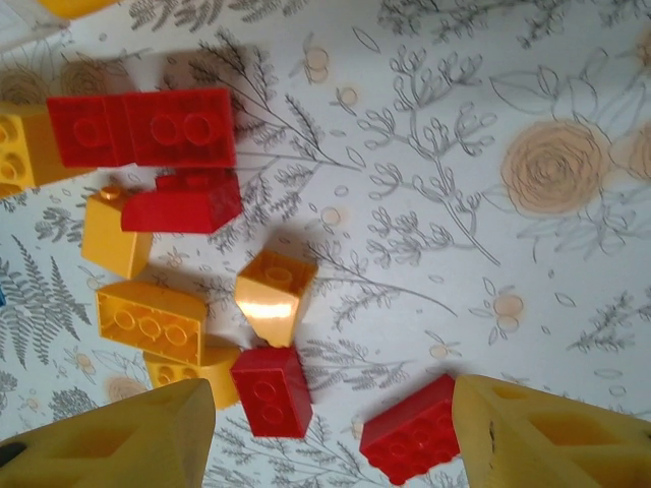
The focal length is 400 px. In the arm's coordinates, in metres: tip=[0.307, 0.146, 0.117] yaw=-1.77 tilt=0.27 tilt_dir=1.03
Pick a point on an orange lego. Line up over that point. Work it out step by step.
Orange lego: pixel (272, 287)
Where the gripper would land: (385, 243)
Offset right in the image: about -0.046 m
Offset up in the image: about -0.013 m
Image right, in the arm's axes = (cos(yaw), sin(yaw)) = (cos(-1.77), sin(-1.77)) = (-0.198, -0.980)
Image up, in the arm's axes = (-sin(yaw), cos(yaw)) = (0.980, -0.198)
Move = offset right * image right + offset up * image up = -0.046 * (-0.198, -0.980) + (-0.013) * (0.980, -0.198) = (-0.004, 0.048) m
Goal = tip + move = (0.307, 0.146) + (-0.004, 0.048) = (0.303, 0.194) m
Length of the move = sqrt((-0.004)^2 + 0.048^2) = 0.048 m
Lined up to begin with (within 0.02 m)? 0.048 >= 0.02, so no
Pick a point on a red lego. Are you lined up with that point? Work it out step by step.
Red lego: pixel (268, 373)
Where the gripper would land: (385, 243)
Offset right in the image: about -0.056 m
Offset up in the image: about -0.070 m
Image right, in the arm's axes = (cos(yaw), sin(yaw)) = (cos(-1.77), sin(-1.77)) = (-0.198, -0.980)
Image up, in the arm's axes = (-sin(yaw), cos(yaw)) = (0.980, -0.198)
Move = offset right * image right + offset up * image up = -0.056 * (-0.198, -0.980) + (-0.070) * (0.980, -0.198) = (-0.058, 0.069) m
Goal = tip + move = (0.307, 0.146) + (-0.058, 0.069) = (0.249, 0.215) m
Length of the move = sqrt((-0.058)^2 + 0.069^2) = 0.090 m
Lined up (within 0.02 m)? 0.090 >= 0.02, so no
